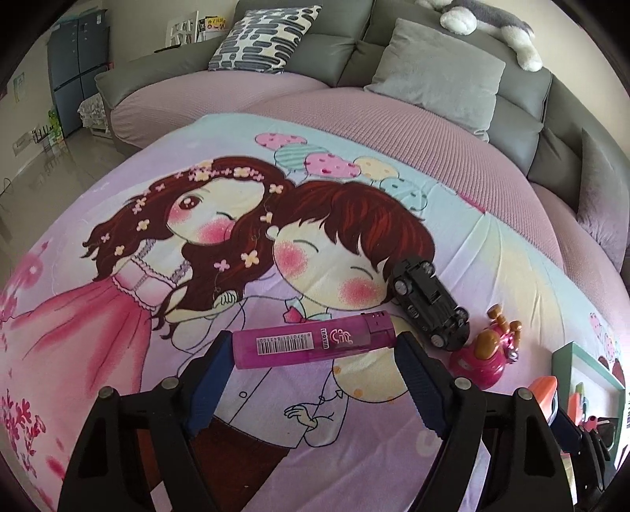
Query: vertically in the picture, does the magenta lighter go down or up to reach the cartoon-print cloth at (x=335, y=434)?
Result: down
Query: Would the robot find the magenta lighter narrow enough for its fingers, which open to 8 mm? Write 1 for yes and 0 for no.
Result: 0
